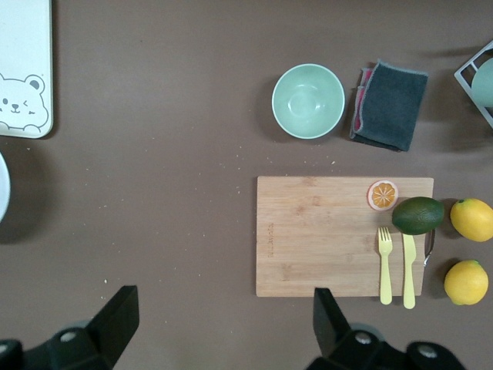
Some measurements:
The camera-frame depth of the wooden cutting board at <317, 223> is 0.559 metres.
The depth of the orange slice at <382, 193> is 0.547 metres.
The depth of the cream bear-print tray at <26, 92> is 0.531 metres.
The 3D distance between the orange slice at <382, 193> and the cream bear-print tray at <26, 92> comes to 0.671 metres.
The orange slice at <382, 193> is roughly 0.056 metres across.
